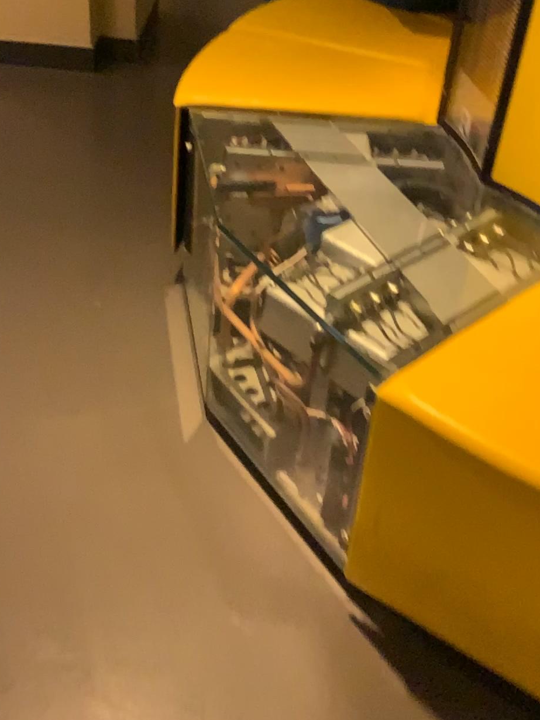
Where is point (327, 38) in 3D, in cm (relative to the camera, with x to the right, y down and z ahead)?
(16, -85, 243)

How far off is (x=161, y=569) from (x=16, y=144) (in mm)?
1699

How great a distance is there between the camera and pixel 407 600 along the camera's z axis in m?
1.51

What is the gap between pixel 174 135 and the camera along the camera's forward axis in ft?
7.20

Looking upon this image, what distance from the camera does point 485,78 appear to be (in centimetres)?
190

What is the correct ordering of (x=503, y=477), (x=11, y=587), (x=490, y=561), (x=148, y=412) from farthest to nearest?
1. (x=148, y=412)
2. (x=11, y=587)
3. (x=490, y=561)
4. (x=503, y=477)

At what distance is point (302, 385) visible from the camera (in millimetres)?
1656

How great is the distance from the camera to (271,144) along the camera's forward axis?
2.00 meters

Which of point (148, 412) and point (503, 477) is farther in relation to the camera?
point (148, 412)

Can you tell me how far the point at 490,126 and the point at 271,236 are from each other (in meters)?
0.50

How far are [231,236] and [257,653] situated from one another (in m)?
0.80

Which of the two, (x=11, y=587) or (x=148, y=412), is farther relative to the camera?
(x=148, y=412)

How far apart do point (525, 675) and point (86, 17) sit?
266 cm

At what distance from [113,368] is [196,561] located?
564mm

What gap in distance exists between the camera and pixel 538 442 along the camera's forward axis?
128 cm

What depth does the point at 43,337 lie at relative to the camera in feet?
7.06

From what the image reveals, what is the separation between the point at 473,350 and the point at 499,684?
53 centimetres

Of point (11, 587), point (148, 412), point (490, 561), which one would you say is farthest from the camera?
point (148, 412)

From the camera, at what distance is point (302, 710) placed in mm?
1505

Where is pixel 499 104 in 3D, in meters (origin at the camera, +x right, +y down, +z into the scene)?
(0.44, -0.49, 1.79)

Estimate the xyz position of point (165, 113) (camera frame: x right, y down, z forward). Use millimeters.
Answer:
(-356, -842, 3146)

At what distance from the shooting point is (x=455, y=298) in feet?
5.27
